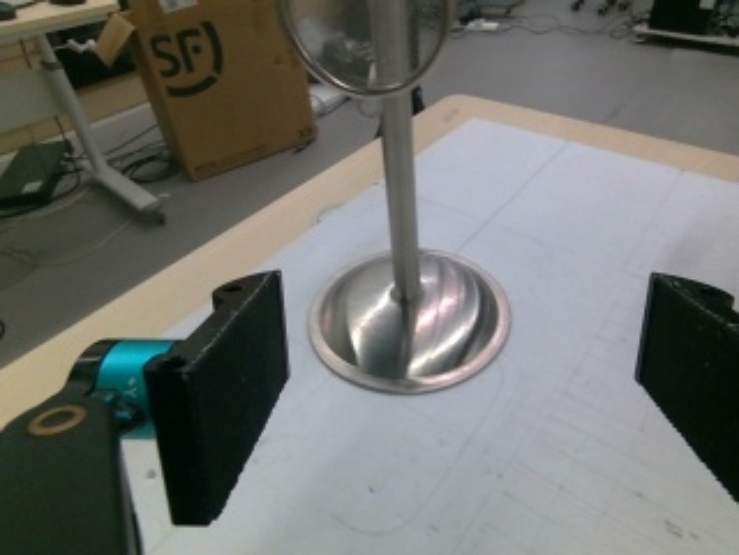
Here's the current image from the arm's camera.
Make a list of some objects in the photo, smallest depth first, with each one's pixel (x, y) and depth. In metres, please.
- round metal stand: [361, 327]; 0.358 m
- brown cardboard box: [222, 79]; 1.680 m

